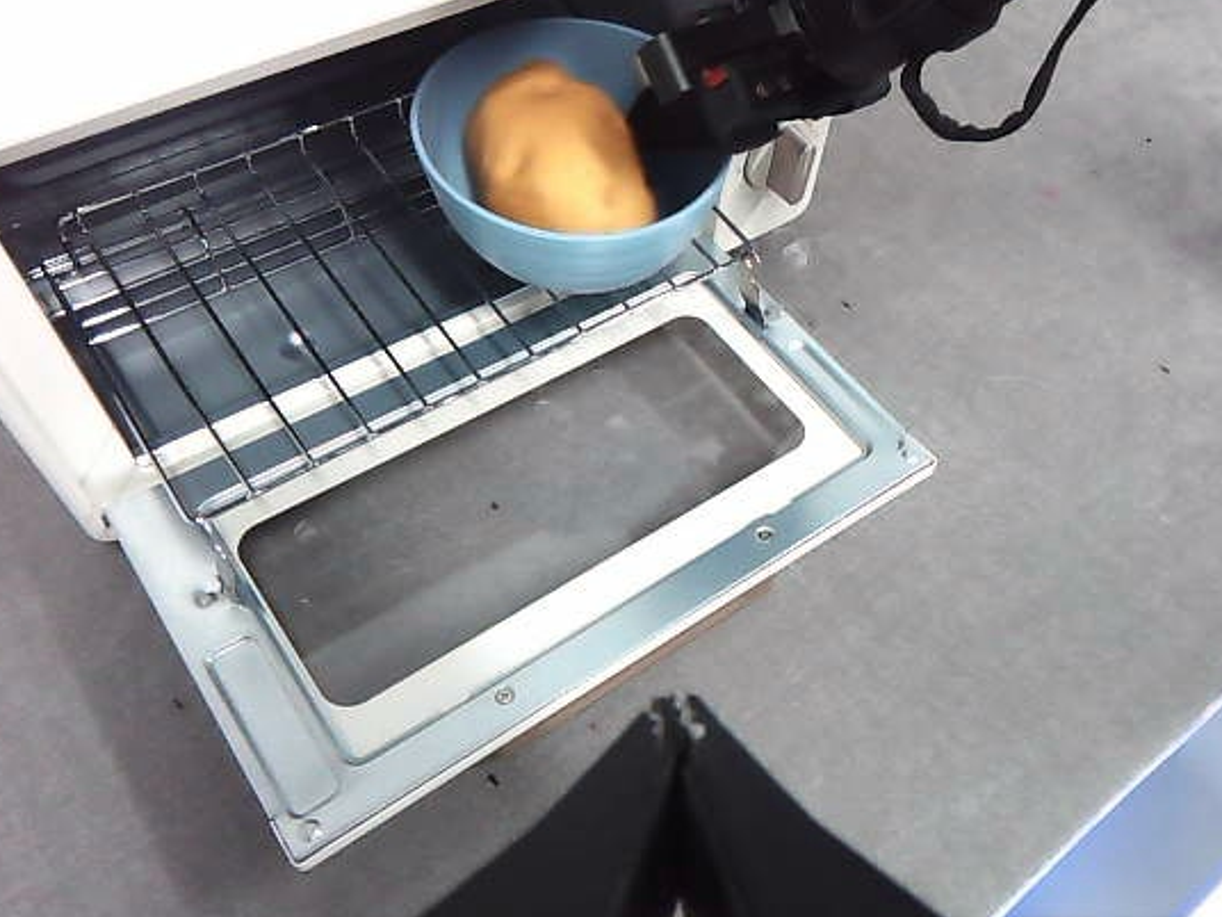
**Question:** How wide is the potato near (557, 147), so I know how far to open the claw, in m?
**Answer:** 0.064 m

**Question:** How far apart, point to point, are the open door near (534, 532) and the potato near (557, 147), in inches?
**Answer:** 6.3 in

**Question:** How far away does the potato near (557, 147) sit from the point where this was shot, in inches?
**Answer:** 15.2 in

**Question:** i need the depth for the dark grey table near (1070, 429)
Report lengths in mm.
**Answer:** 506 mm

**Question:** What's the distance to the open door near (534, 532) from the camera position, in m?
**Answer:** 0.452 m

